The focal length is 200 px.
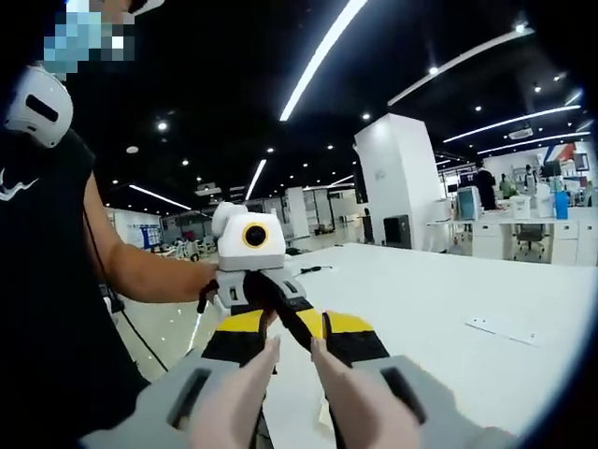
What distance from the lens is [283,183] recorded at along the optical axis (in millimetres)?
5680

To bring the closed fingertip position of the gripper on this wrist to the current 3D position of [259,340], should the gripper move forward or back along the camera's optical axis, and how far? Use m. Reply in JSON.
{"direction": "back", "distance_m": 0.053}

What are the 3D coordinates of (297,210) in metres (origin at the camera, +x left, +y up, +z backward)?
(-0.040, 0.446, -5.668)

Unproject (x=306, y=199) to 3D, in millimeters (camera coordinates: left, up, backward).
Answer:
(-312, 779, -5716)

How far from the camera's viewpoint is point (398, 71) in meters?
1.720

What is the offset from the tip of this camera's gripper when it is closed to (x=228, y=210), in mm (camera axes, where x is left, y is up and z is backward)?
(94, 75, -104)

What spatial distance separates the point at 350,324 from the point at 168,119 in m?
3.332

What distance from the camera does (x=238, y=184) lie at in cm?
576.7

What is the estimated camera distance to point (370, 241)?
12.028 feet

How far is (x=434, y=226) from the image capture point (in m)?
2.701

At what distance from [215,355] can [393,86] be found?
10.605ft

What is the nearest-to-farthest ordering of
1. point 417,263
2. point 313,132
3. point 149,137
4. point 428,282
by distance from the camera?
1. point 428,282
2. point 417,263
3. point 149,137
4. point 313,132

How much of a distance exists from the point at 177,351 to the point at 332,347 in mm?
2335

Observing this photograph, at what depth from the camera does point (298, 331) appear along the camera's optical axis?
138 mm

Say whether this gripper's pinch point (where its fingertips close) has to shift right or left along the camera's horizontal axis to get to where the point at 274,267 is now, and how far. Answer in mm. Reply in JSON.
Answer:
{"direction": "left", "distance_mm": 37}

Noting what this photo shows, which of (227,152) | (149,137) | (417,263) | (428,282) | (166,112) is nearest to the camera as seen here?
(428,282)

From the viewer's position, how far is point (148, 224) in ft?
17.176

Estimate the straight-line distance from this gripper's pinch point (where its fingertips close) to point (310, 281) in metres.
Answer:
1.013

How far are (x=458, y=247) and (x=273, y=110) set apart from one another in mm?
3418

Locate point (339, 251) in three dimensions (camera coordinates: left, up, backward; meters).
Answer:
(-0.393, -0.224, -1.749)

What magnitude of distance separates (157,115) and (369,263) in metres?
3.237

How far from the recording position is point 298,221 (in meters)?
5.666

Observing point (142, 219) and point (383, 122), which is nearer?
point (383, 122)

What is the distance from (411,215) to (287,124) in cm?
252.9

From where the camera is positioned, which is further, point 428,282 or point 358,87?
point 358,87

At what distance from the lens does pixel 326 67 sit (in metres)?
1.796

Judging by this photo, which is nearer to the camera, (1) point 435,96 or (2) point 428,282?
(2) point 428,282
